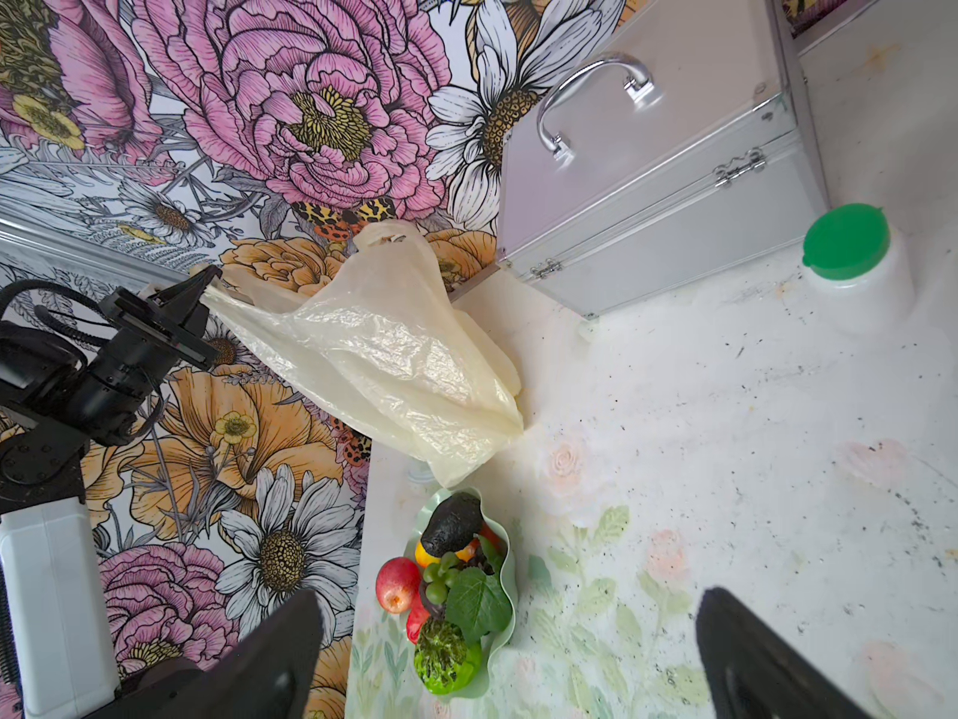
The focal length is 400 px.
### Splitting the picture with one vertical line so the dark avocado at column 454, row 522 and the green cap at column 849, row 235 land on different sides, which side gets the green cap at column 849, row 235: right or left?
[A] right
[B] left
A

### In a depth image where larger numbers mean farther from the camera, which would have the larger value, the dark avocado or the green cap at column 849, row 235?
[A] the dark avocado
[B] the green cap
A

### Scanning sideways across the image, starting from which edge, right or left, would the green cap at column 849, row 235 turn up later?
[A] right
[B] left
B

### If the gripper moved a little to the left in this view, would it get closer to the dark avocado?
[A] yes
[B] no
A

### Were the two exactly the same model, which would appear bigger in this gripper's view, the green cap at column 849, row 235 or the dark avocado?
[A] the green cap
[B] the dark avocado
A

